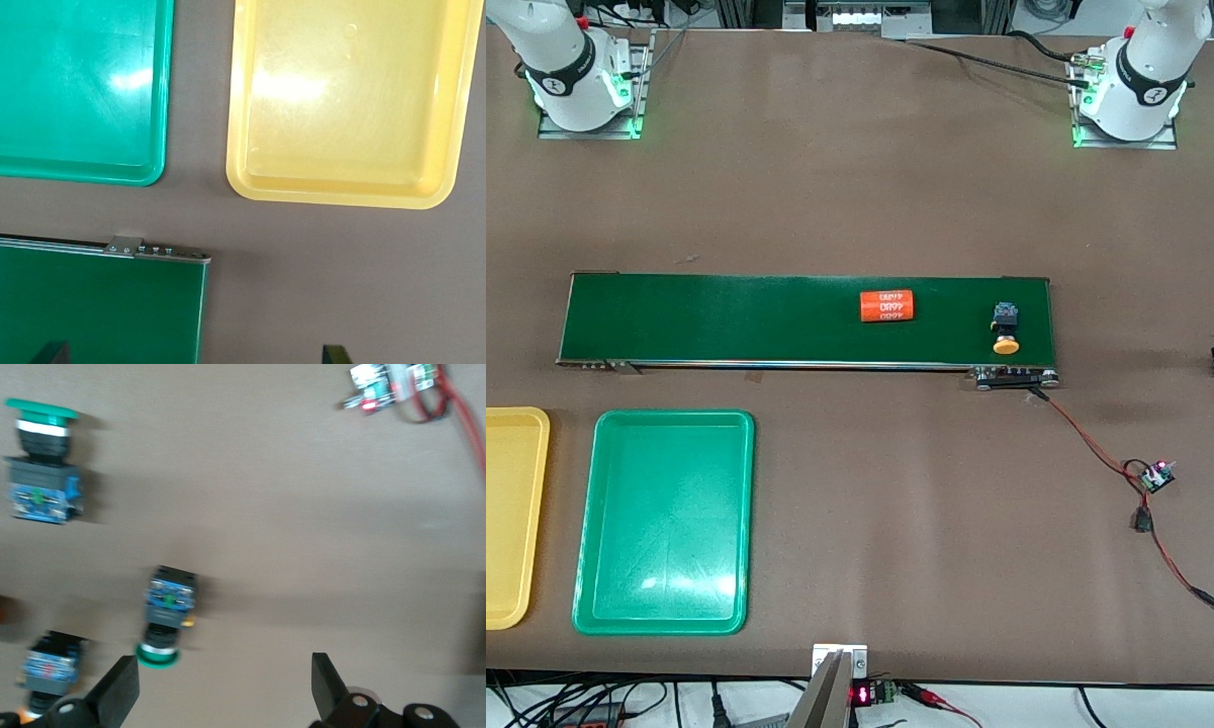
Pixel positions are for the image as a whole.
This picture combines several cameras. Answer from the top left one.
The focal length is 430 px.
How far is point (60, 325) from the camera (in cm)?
46.9
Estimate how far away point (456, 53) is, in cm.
47.3
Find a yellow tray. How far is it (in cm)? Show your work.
Position in the image: (353, 64)
Edges: (231, 58), (472, 71)
Size in pixels = √((472 - 231)² + (71 - 58)²) = 241 px
Physical size ≈ 26.5 cm
Distance = focal length × physical size / size in pixels = 430 × 26.5 / 241 = 47.3 cm
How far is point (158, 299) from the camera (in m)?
0.47
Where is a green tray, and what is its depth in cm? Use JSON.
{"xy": [54, 48], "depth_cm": 48.2}
